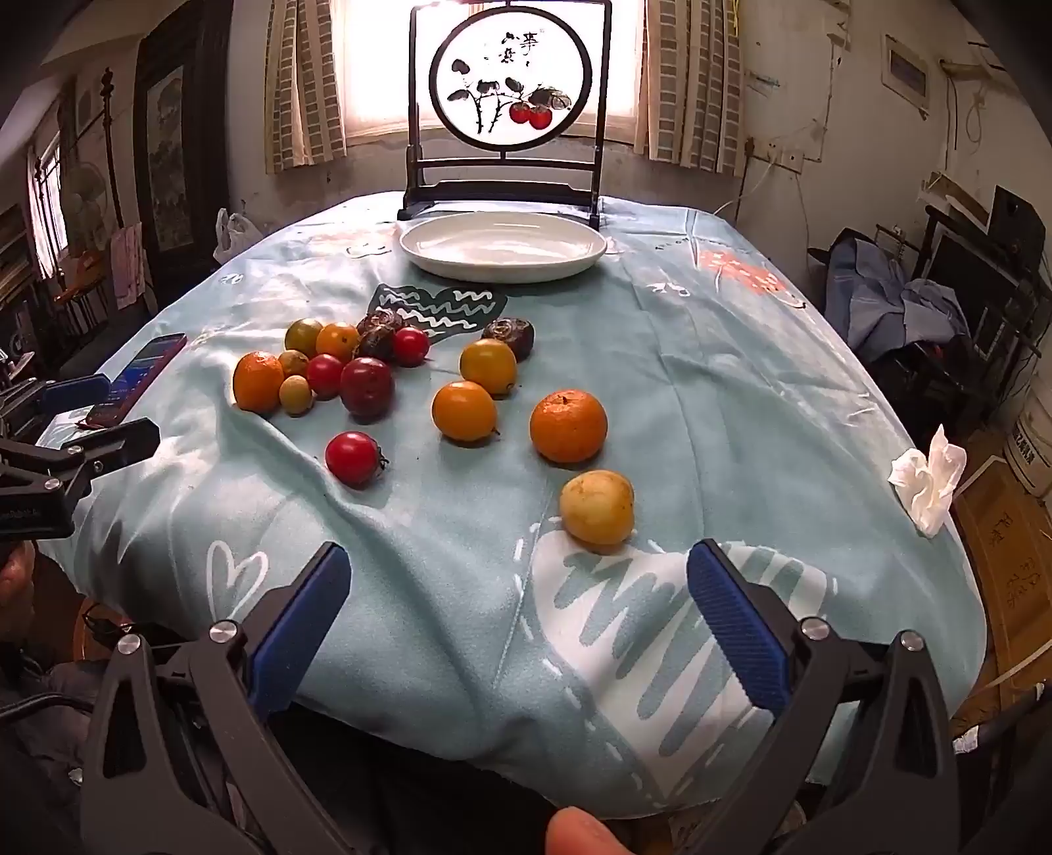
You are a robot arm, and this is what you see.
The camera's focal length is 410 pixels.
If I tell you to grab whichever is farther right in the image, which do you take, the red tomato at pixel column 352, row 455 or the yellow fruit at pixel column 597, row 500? the yellow fruit
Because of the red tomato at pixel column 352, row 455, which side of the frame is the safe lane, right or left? right
